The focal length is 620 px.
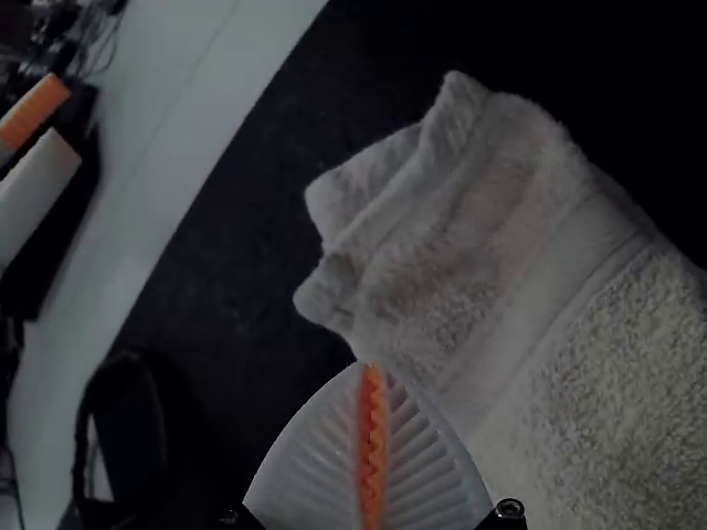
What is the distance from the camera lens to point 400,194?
0.640ft

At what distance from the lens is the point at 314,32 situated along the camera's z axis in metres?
0.39

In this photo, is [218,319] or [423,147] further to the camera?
[218,319]

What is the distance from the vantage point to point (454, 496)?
0.10m

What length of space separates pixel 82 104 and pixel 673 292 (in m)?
0.94

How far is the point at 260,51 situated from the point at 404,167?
13.07 inches

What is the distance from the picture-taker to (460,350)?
190mm

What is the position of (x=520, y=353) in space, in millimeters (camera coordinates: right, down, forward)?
(48, 23, 177)

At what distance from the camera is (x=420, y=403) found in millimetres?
118

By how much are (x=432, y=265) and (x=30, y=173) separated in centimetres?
12.6

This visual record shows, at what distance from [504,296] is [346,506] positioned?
0.329 feet

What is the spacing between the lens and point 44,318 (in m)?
0.72

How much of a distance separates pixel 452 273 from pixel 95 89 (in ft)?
2.91

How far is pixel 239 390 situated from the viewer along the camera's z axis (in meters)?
0.34

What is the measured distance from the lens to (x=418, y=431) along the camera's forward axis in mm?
114

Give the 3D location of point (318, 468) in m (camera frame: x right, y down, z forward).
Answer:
(-0.008, 0.036, 0.109)

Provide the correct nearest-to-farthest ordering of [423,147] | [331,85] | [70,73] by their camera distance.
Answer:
[423,147] → [331,85] → [70,73]

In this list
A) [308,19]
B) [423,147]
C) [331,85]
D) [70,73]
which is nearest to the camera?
[423,147]

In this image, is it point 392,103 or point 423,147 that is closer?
point 423,147

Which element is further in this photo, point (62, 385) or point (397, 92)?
point (62, 385)

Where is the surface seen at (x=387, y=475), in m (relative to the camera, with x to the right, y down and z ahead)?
(0.005, 0.037, 0.108)

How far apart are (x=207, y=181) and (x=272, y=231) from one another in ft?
0.36

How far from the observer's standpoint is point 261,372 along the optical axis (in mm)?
325
